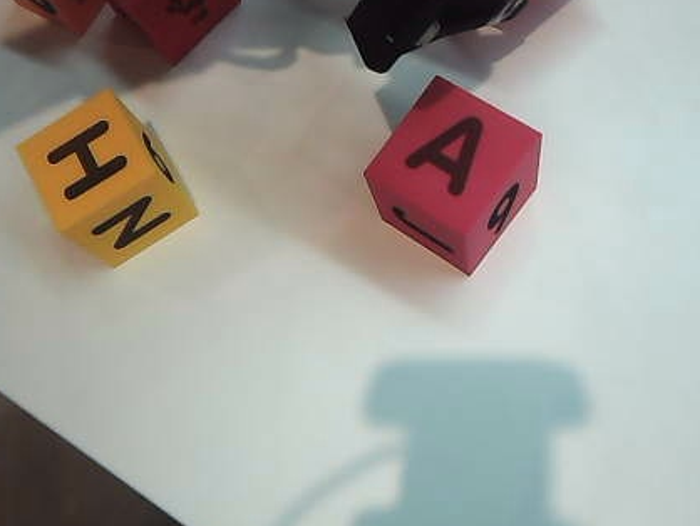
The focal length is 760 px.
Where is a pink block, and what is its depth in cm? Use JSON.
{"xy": [452, 176], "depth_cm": 29.6}
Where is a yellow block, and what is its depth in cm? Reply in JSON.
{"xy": [102, 171], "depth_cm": 32.9}
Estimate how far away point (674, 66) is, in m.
0.341
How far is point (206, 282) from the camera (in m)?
0.363
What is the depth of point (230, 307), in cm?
35.7
